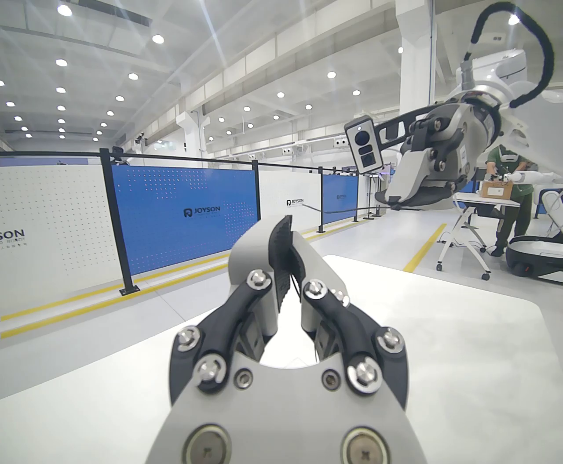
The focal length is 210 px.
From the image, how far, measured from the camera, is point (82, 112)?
4679mm

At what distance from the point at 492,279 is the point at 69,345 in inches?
121.06

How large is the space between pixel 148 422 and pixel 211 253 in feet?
6.871

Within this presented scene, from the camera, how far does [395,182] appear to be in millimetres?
197

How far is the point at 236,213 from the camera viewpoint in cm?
237.2

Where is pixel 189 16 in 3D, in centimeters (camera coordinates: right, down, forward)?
(-153.9, -341.0, 307.5)

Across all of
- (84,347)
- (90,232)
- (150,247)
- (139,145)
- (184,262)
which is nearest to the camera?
(84,347)

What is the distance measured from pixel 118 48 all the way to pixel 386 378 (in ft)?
17.976

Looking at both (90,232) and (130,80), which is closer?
(90,232)

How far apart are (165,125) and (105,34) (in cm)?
235.5

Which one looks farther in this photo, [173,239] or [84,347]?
[173,239]

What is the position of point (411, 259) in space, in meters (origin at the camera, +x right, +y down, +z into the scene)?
(1.330, 0.291, 2.214)

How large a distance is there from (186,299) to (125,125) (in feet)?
20.275

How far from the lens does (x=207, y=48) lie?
3.716 metres

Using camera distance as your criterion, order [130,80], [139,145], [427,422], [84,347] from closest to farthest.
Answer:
[427,422]
[84,347]
[130,80]
[139,145]

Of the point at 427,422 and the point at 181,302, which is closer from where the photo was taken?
the point at 427,422

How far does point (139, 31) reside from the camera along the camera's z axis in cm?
312.8

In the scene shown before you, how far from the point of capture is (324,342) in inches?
3.22

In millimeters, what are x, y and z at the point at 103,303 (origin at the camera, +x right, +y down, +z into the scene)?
(-1392, 542, 1529)

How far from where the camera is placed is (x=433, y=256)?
225.1cm

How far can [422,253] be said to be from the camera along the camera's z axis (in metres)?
2.342

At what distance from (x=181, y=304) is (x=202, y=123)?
5.320 meters

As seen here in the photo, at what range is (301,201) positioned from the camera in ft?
10.176
